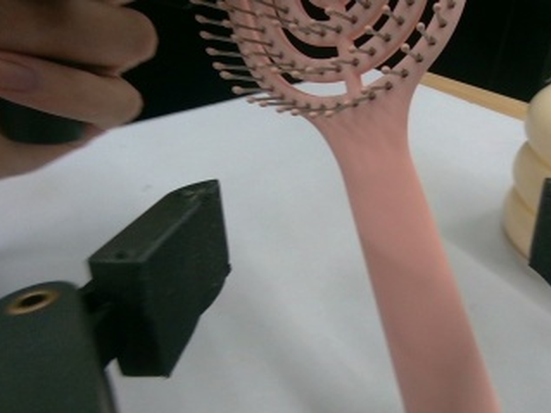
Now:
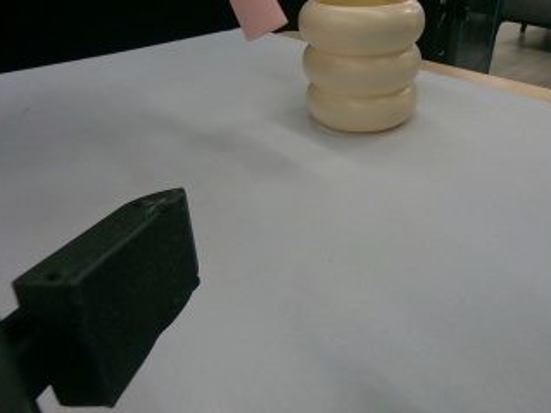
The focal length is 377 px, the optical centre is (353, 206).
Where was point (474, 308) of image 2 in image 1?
out of view
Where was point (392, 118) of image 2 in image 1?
out of view
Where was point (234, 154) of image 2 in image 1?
hidden
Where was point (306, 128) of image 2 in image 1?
[506, 258]
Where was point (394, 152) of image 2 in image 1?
out of view
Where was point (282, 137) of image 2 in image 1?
[477, 274]
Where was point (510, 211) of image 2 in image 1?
out of view
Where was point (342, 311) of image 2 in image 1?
out of view
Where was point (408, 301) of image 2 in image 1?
out of view
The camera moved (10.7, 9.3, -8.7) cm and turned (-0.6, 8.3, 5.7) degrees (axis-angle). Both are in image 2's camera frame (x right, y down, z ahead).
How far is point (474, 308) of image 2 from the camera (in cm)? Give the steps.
Same point in image 1: out of view, so can't triangulate
Depth ~ 18.0 cm
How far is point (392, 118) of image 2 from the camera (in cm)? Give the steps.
Same point in image 1: out of view, so can't triangulate
Depth ~ 32.2 cm
